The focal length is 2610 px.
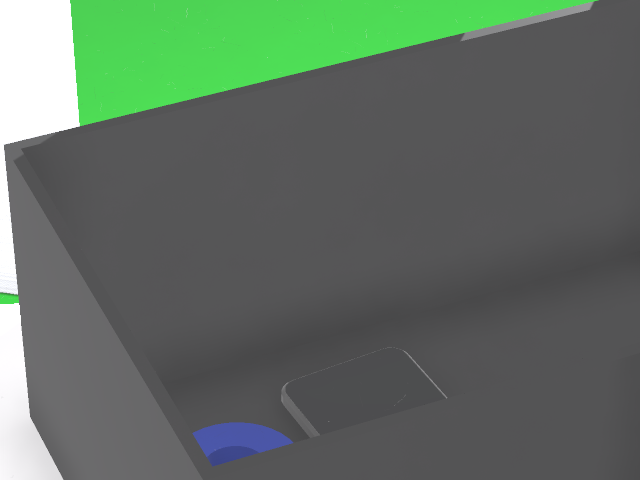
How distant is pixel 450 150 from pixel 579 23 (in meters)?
0.093

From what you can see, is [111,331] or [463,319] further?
[463,319]

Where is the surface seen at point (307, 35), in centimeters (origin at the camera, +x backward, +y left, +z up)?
(-313.7, 1.5, 24.5)

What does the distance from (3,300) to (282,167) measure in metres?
1.453

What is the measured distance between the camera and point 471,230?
1.389m

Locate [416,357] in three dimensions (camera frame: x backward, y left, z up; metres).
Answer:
(-1.376, -0.051, -0.062)

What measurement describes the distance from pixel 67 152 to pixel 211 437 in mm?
161

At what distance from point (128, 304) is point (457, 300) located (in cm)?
19.4

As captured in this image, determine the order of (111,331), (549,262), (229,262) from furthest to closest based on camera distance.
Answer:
(549,262) → (229,262) → (111,331)

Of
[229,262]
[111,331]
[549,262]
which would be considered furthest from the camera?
[549,262]

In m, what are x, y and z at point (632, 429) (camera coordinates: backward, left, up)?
(-1.140, -0.136, -0.083)

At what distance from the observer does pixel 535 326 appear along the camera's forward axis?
1.396 m

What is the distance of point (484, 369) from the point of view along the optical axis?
4.488 feet

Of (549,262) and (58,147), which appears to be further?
(549,262)

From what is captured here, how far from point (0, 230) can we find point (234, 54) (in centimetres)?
52.2

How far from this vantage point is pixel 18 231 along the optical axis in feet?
4.135

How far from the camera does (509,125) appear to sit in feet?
4.456

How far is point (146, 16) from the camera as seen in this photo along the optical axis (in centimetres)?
317.4

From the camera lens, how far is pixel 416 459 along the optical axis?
1.095 m

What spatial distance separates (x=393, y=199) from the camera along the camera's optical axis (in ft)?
4.443

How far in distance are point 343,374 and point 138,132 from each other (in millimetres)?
181

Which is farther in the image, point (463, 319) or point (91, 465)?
point (463, 319)

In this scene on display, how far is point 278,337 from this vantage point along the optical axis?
1.375m
